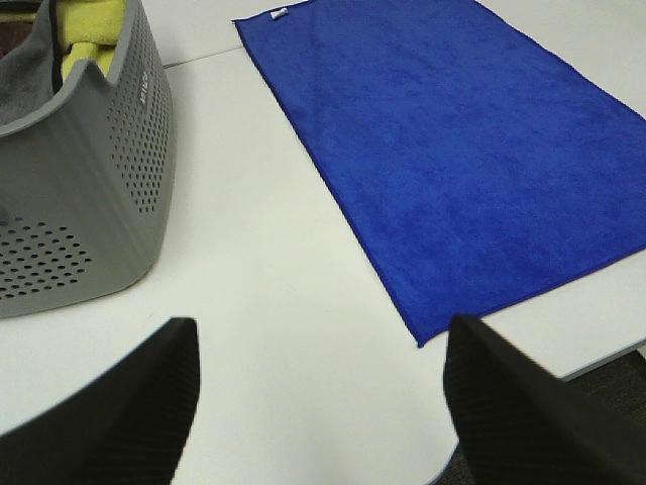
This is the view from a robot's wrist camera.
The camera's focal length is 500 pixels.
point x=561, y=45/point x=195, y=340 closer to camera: point x=195, y=340
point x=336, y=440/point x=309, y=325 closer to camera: point x=336, y=440
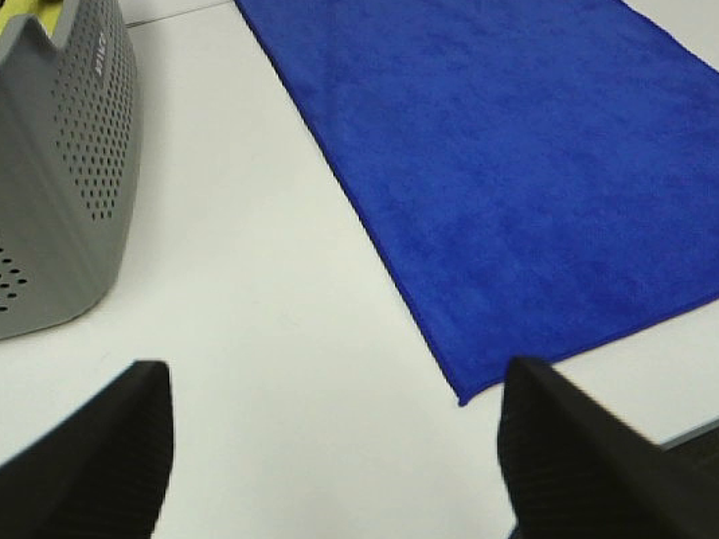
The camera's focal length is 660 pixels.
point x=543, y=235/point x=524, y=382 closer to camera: point x=524, y=382
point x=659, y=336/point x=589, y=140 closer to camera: point x=659, y=336
